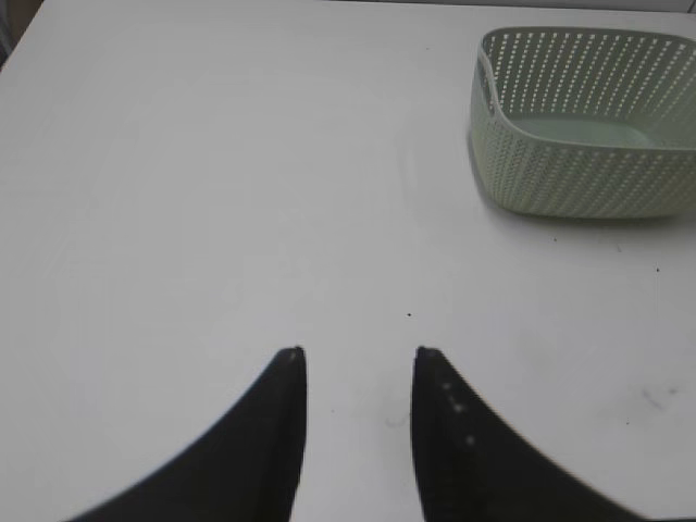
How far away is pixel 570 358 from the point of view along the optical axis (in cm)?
34.4

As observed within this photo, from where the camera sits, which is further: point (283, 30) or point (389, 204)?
point (283, 30)

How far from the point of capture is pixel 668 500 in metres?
0.293

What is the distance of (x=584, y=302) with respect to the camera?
371mm

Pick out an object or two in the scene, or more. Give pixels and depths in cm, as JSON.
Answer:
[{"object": "basket", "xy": [588, 113], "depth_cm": 49.6}]

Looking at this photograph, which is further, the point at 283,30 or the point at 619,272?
the point at 283,30

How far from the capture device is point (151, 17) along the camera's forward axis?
1.904ft

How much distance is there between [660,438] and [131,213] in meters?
0.384

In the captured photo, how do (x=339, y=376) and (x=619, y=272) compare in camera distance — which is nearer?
(x=339, y=376)

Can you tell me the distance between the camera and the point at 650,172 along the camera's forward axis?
0.349 meters

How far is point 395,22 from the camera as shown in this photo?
23.54 inches

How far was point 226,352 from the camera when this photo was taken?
1.106 ft

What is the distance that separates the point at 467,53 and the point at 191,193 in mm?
325

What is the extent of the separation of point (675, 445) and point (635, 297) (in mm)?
102

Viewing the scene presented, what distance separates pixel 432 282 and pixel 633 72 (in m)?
0.267

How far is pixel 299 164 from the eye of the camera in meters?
0.447

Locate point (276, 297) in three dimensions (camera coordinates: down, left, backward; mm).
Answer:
(37, 49, -364)

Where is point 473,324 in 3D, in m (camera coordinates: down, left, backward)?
(0.054, -0.083, -0.356)
